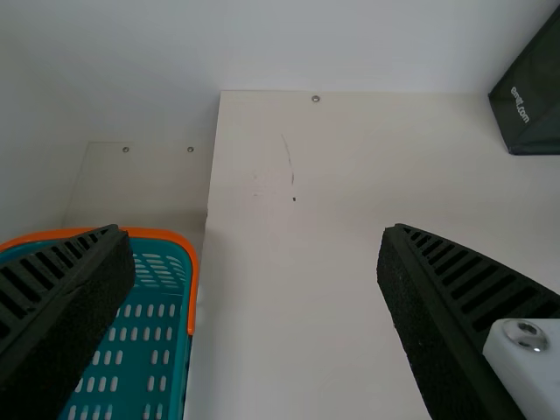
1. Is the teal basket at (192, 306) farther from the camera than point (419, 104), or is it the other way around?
point (419, 104)
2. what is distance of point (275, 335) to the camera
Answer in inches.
16.4
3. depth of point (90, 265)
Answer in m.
0.089
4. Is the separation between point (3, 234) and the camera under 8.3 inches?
nope
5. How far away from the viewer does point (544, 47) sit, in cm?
48.2
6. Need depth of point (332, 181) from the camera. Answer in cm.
52.4
